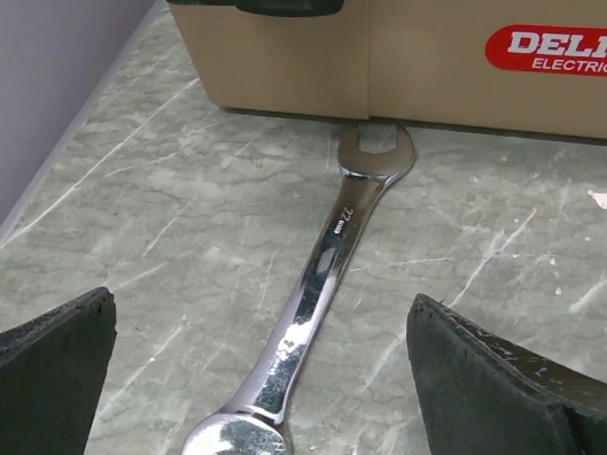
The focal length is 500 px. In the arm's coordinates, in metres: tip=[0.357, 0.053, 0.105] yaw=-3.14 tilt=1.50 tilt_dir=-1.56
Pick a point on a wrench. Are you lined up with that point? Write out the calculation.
Wrench: pixel (243, 432)
Where the gripper would land if lowered straight down: (294, 397)
Gap right in the picture ≈ -0.022 m
Gap up in the picture ≈ -0.015 m
Picture right, in the arm's axes = (cos(yaw), sin(yaw)) = (cos(-3.14), sin(-3.14)) = (-1.000, -0.002)
Picture up, in the arm's axes = (-sin(yaw), cos(yaw)) = (0.002, -1.000)
Move = gap right · picture right + gap up · picture up = -0.022 · (-1.000, -0.002) + (-0.015) · (0.002, -1.000) = (0.022, 0.015) m
Goal = tip + move = (0.357, 0.053) + (0.022, 0.015) = (0.379, 0.068) m
Distance to move = √(0.022² + 0.015²) = 0.027 m
Lined up (within 0.02 m)? 0.027 ≥ 0.02, so no
